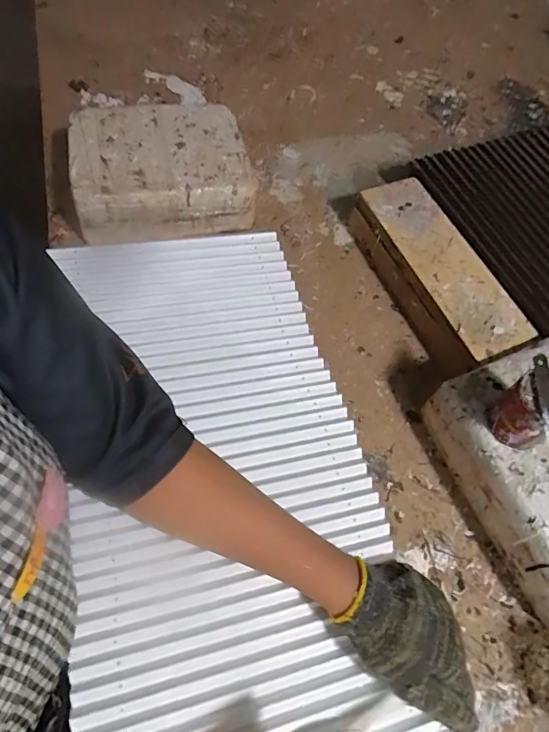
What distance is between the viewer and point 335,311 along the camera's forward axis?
687 mm

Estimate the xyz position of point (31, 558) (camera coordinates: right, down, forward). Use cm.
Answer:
(-13.7, 10.9, 26.5)

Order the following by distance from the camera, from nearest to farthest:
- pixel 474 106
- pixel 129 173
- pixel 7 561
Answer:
1. pixel 7 561
2. pixel 129 173
3. pixel 474 106

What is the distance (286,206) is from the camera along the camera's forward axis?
75.5cm

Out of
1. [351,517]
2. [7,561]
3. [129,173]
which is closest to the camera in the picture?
[7,561]

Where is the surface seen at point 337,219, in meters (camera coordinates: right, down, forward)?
(0.100, -0.232, 0.746)

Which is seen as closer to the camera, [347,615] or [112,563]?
[347,615]

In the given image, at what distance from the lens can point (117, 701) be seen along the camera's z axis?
367 mm

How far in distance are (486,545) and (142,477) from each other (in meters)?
0.422

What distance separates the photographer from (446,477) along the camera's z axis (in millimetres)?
590

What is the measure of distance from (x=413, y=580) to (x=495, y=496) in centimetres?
17.2

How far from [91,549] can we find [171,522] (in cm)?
9.2

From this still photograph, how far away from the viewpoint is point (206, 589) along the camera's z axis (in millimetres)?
414

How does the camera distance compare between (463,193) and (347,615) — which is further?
(463,193)

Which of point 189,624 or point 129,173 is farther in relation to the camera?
point 129,173

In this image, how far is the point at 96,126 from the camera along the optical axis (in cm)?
63.4

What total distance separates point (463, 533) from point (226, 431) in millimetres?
316

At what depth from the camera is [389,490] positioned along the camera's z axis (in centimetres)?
58.2

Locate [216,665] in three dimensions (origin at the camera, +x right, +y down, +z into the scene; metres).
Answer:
(-0.049, 0.250, 0.391)

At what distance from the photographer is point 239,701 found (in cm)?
38.3

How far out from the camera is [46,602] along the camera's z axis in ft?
0.982

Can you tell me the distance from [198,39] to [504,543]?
934mm

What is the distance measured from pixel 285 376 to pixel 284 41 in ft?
2.216
